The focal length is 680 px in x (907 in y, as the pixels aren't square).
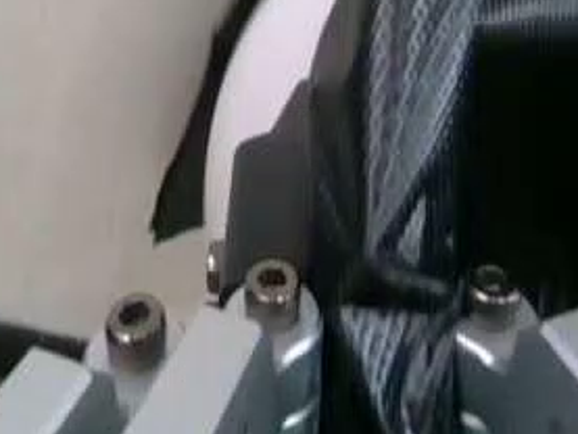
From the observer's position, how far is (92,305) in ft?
1.714

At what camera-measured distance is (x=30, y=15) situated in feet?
1.209

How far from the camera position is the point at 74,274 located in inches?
19.60

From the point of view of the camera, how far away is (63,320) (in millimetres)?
528

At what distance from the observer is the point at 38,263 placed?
48.7 cm

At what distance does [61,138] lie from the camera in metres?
0.423

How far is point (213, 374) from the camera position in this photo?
79 mm

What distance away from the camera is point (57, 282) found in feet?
1.640
